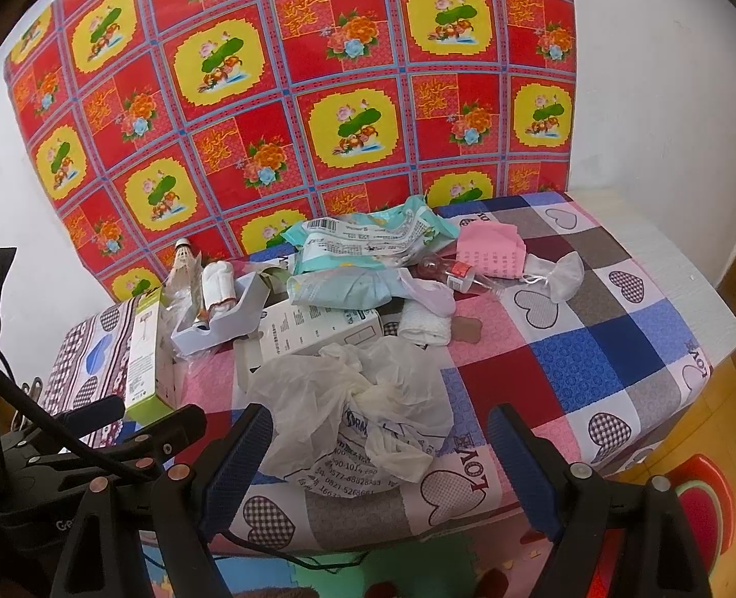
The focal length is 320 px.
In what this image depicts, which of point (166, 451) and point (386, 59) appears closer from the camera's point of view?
point (166, 451)

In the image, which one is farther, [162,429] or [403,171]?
[403,171]

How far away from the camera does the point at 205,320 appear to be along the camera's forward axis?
311 mm

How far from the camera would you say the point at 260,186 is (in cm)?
39.0

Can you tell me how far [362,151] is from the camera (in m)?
0.383

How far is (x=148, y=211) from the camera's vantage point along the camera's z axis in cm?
36.6

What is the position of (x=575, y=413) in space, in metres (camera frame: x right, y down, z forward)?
(0.167, 0.090, 0.200)

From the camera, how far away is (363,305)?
275mm

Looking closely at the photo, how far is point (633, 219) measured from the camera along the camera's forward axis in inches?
14.41

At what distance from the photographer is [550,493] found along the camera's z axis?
0.060 metres

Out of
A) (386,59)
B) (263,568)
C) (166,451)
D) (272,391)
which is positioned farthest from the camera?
(263,568)

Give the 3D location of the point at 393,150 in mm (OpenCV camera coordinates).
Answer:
(32, -200, 388)

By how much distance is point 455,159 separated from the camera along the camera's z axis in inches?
15.97

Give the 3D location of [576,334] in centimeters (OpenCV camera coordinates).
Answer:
(19.8, 3.0, 25.2)

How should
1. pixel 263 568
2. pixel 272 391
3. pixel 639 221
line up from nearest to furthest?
pixel 272 391, pixel 639 221, pixel 263 568

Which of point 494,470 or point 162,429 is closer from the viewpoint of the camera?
point 162,429

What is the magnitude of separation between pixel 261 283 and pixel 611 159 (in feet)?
2.026

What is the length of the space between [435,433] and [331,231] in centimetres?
25.8

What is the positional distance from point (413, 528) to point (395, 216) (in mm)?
372

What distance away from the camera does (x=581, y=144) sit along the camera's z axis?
0.391m

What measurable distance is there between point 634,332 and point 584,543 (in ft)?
0.985

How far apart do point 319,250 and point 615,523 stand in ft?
1.105
